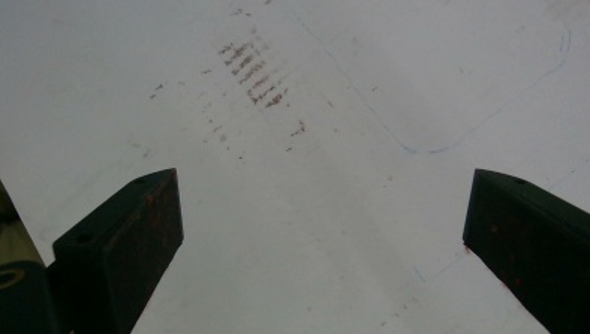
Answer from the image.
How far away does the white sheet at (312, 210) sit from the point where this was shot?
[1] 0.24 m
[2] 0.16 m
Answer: [1] 0.24 m
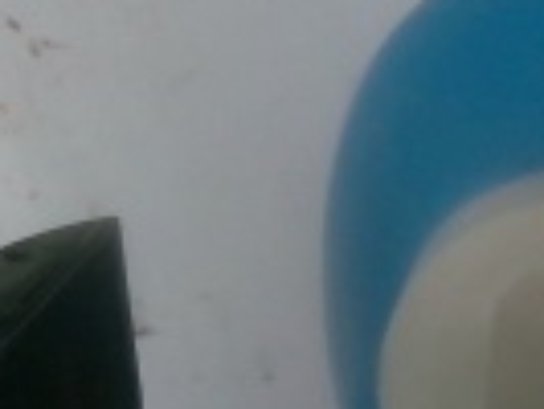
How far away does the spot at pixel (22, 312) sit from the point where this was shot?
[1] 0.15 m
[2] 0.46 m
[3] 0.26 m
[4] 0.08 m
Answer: [4] 0.08 m
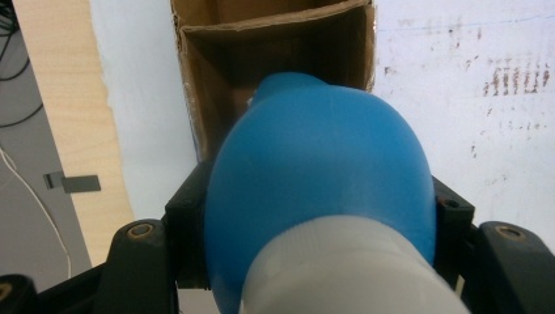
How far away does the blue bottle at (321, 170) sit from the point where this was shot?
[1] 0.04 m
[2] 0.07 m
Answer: [2] 0.07 m
